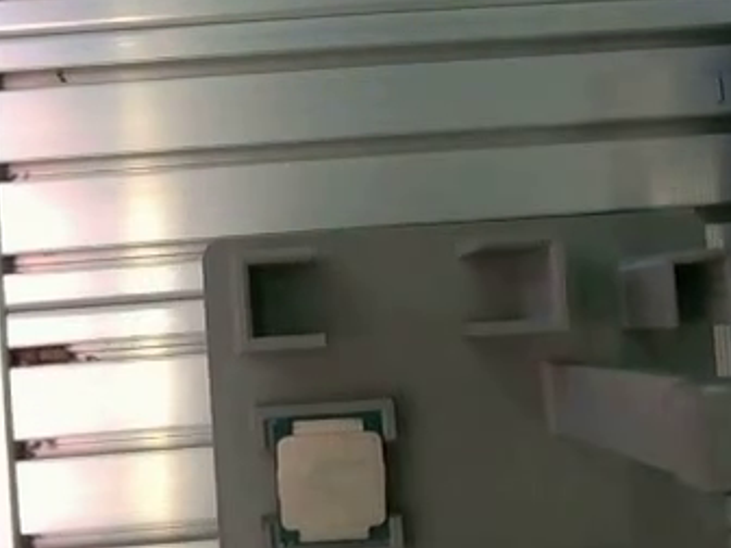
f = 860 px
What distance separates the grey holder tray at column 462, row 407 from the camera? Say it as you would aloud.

Thirty-seven centimetres

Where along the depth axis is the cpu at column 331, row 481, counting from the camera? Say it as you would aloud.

Thirty-five centimetres

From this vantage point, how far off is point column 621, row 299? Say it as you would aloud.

Thirty-eight centimetres

